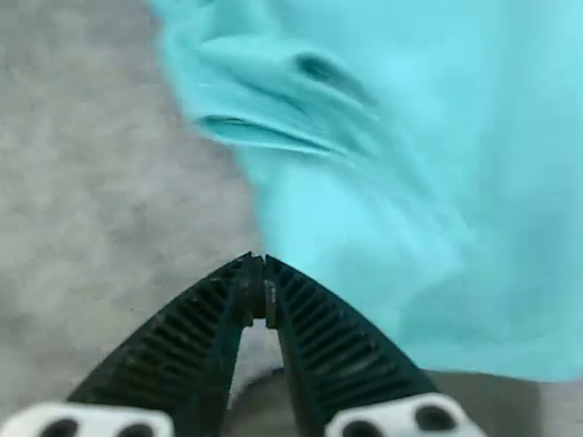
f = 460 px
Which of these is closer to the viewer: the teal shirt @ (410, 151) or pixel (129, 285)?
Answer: teal shirt @ (410, 151)
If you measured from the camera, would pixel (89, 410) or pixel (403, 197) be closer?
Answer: pixel (89, 410)
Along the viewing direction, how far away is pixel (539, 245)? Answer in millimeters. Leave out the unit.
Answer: 181
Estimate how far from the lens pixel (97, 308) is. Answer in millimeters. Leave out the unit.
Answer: 229
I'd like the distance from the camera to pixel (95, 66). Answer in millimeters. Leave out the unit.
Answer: 170
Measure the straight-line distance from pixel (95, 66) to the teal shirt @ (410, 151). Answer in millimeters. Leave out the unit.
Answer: 119
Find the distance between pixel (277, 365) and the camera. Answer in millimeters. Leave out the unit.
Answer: 239
